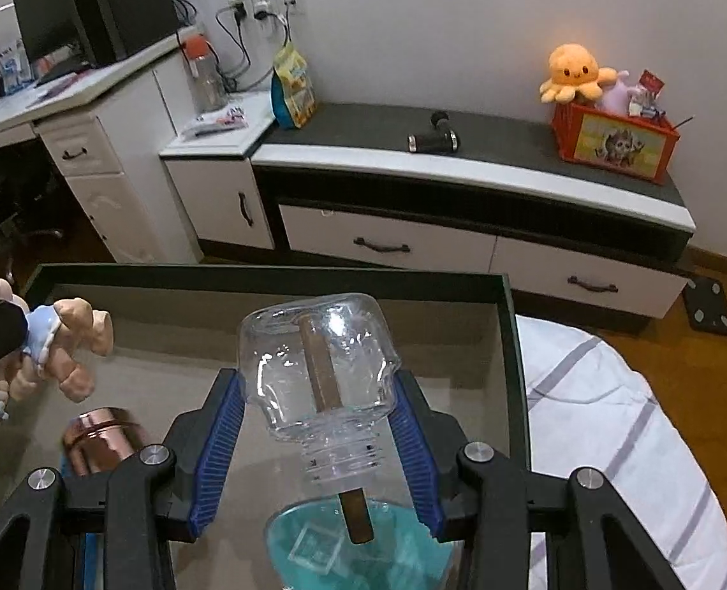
the surface at (254, 232) to the surface at (330, 276) straight line ... 102.5 centimetres
the surface at (254, 232) depth value ... 114.2 centimetres
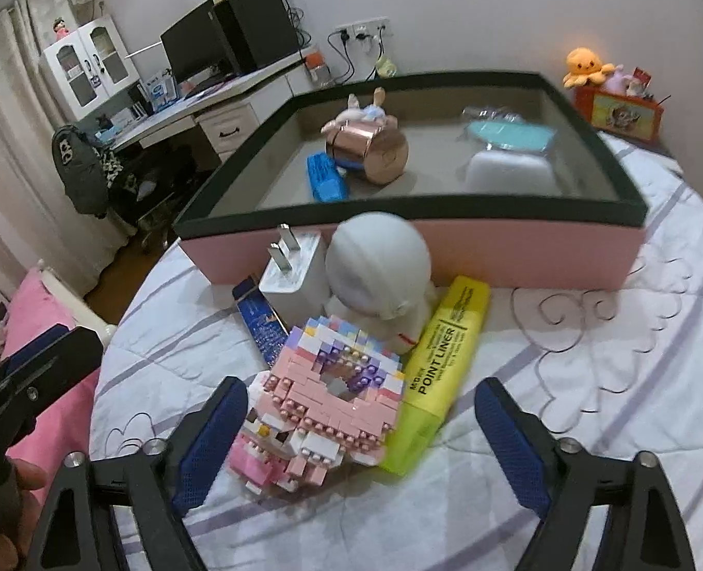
the surface at (499, 371) to the surface at (401, 46) straight line ... 135.9 centimetres
the surface at (401, 46) depth value ... 102.1 centimetres
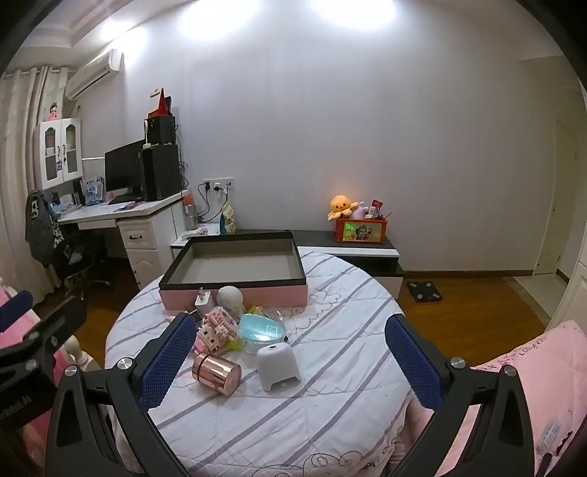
the surface at (296, 320) to the surface at (440, 235) straight line ... 171.1 centimetres
the surface at (296, 320) depth value ... 37.6 centimetres
